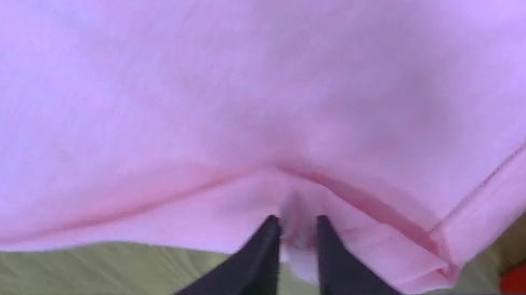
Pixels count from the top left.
Question: How far is the cloth at 186,74 laterally from where the fingertips are in inches?
Answer: From here, 1.4 inches to the left.

Question: How much more forward travel do the fingers need to be level with the cloth at 186,74 in inches?
Answer: 1.4 inches more.

